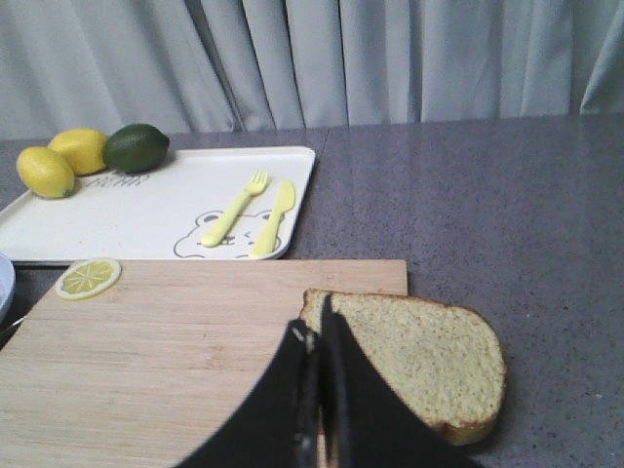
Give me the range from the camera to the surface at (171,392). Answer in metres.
Estimated at 0.337 m.
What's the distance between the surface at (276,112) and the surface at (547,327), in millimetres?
Straight line: 526 mm.
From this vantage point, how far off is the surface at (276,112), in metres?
Close to 0.768 m.
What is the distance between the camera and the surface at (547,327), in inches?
Roughly 14.7 in from the viewpoint.
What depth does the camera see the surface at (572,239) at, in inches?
About 18.2 in from the camera.
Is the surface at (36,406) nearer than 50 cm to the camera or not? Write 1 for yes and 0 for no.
1
